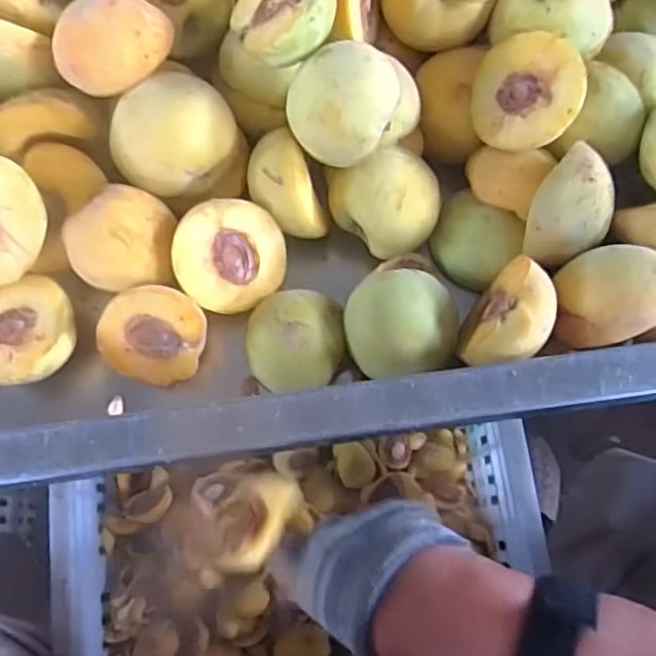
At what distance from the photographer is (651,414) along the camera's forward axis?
0.715 m

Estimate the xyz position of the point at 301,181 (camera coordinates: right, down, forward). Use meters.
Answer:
(-0.015, -0.081, 0.353)

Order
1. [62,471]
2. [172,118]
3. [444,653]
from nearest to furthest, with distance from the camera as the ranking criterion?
[444,653] → [62,471] → [172,118]

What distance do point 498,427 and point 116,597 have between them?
0.327m

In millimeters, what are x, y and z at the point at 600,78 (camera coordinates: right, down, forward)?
(150, -138, 350)

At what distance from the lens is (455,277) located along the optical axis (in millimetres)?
375

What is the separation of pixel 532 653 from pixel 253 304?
22.2cm

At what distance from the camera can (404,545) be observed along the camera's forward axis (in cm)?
30.0

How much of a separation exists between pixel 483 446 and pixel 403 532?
0.253 meters

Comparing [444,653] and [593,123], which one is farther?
[593,123]

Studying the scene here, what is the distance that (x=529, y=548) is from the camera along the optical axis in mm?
460

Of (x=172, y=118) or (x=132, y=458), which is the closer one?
(x=132, y=458)

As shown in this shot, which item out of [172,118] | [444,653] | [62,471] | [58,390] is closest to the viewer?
[444,653]

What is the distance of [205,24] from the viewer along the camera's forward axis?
0.364 metres

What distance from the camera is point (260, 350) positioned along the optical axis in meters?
0.354

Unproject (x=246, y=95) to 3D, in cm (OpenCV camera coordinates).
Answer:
(-4.7, -13.5, 36.9)

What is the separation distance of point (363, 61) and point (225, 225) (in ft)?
0.364

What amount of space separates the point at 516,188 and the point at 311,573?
0.236m

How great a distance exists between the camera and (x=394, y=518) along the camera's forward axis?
322 mm

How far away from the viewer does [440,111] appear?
0.369 meters

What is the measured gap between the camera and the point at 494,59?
0.356 meters

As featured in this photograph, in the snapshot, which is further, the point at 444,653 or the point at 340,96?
the point at 340,96

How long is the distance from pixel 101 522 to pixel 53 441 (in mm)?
248
